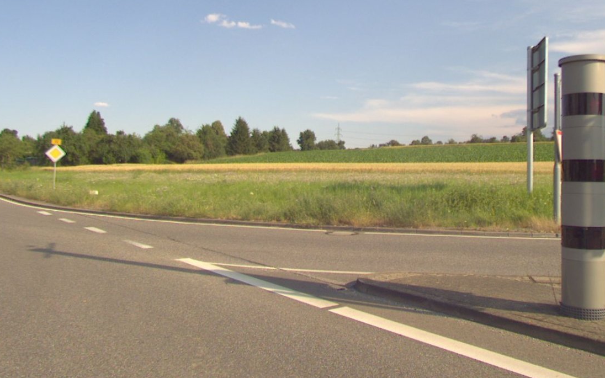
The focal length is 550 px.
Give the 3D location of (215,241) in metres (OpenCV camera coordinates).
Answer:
(-1.72, 1.02, 11.32)

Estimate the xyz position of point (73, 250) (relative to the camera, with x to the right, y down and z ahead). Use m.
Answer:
(-4.15, 1.07, 10.51)

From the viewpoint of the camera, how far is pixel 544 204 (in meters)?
14.9

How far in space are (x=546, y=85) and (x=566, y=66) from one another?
10817 mm

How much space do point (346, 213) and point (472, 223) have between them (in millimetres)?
3002

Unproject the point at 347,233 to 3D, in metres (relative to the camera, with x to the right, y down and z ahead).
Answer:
(1.07, 1.01, 12.84)

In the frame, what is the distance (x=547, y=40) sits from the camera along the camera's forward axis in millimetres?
14727

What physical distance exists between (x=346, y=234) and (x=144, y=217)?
22.3 feet

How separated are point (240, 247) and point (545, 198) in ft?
30.0

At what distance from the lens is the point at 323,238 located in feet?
38.7

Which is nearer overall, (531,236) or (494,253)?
(494,253)

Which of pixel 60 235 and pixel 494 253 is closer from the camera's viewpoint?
pixel 494 253

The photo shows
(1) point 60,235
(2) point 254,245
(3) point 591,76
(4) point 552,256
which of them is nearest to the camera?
(3) point 591,76

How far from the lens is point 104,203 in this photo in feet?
66.5

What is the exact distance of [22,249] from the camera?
10.5 m

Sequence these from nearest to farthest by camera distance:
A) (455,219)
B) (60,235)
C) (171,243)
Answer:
(171,243) < (60,235) < (455,219)

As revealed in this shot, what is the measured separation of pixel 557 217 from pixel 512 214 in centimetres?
142

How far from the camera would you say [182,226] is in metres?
14.8

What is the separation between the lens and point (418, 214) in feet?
42.7

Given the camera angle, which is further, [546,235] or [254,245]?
[546,235]

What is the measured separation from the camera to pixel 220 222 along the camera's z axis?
14828mm

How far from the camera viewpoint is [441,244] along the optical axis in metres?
10.6

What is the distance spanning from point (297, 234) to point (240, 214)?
285 centimetres
